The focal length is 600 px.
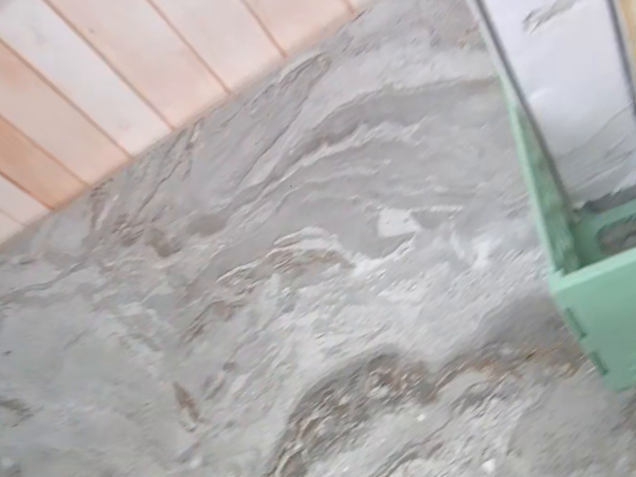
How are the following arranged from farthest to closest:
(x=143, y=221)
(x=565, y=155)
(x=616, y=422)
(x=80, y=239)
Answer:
(x=80, y=239) > (x=143, y=221) > (x=565, y=155) > (x=616, y=422)

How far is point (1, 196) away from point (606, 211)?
0.71 metres

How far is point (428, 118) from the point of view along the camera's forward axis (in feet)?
1.37

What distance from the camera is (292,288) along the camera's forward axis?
0.42 metres

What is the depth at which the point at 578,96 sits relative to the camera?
9.31 inches

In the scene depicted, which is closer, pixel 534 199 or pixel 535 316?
pixel 534 199

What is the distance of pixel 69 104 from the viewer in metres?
0.68

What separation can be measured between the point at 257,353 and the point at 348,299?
0.248 ft

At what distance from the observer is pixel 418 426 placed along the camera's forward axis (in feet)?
0.98

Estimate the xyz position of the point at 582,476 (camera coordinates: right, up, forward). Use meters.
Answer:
(0.115, -0.096, 0.233)

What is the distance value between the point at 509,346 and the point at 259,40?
0.41 metres

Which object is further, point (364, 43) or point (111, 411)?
point (364, 43)

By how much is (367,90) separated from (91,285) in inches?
12.34

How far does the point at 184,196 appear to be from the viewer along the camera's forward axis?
22.53 inches

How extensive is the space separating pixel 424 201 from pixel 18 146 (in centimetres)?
51.9

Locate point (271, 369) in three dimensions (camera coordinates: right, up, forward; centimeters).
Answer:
(-2.9, -8.1, 39.1)

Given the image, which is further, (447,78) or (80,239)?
(80,239)

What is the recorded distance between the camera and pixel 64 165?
0.74 m

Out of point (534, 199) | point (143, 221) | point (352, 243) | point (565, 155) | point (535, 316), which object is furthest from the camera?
point (143, 221)

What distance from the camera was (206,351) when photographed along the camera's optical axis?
1.450ft

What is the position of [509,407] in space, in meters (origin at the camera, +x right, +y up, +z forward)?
(0.093, -0.077, 0.272)

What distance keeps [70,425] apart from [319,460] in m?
0.27

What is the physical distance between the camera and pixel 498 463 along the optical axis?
10.28 inches
